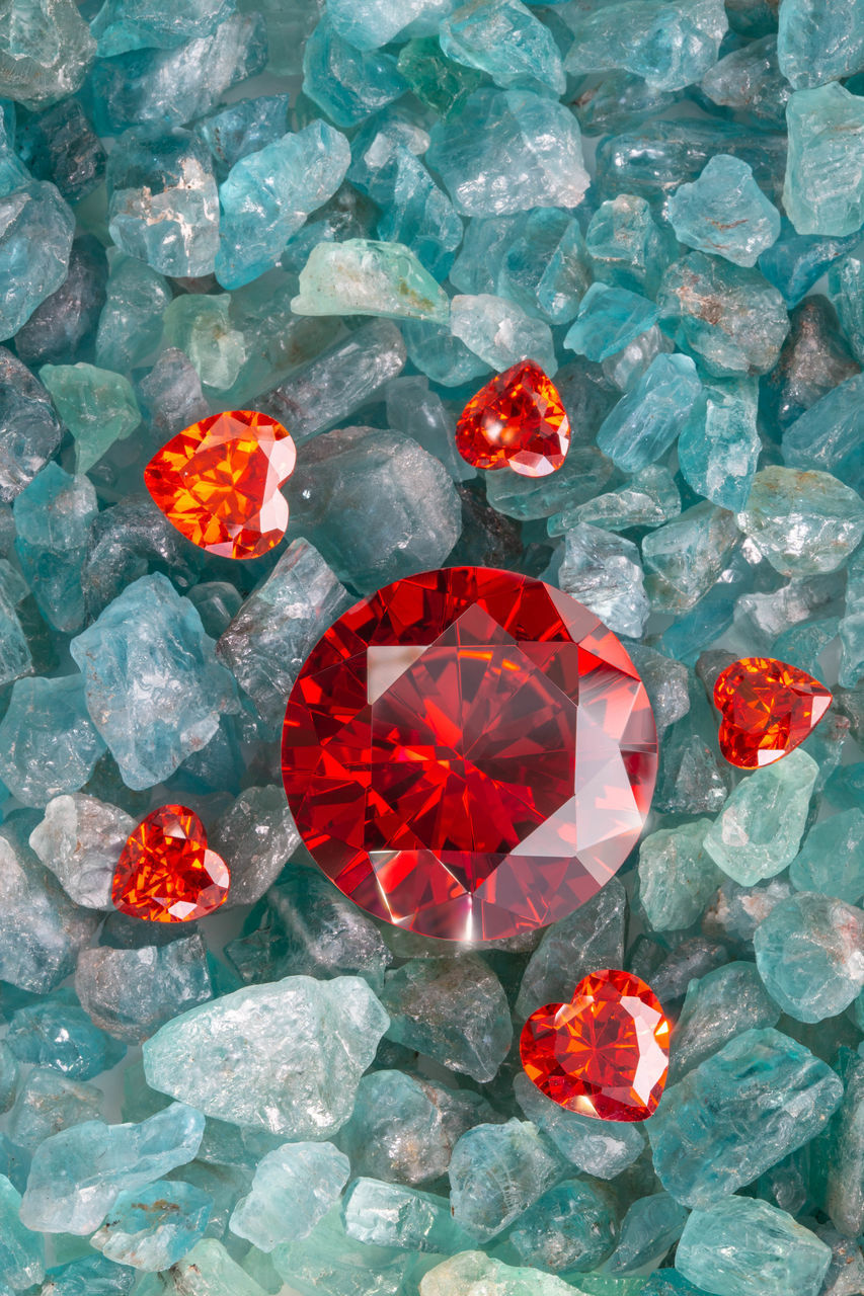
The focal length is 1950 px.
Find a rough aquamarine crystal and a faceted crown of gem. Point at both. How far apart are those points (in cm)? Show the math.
Rough aquamarine crystal: pixel (271, 1054), depth ≈ 10.5 cm
Faceted crown of gem: pixel (470, 753), depth ≈ 10.3 cm
Offset across the image ≈ 2.0 cm
Depth offset = 10.5 - 10.3 = 0.2 cm
Total distance = √(offset across the image² + depth offset²) = √(2.0² + 0.2²) = 2.0 cm
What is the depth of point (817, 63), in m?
0.111
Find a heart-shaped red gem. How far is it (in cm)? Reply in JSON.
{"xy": [601, 1049], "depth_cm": 10.5}
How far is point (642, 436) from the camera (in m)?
0.110
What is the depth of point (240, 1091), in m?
0.105
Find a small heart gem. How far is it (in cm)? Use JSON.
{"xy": [226, 482], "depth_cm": 10.7}
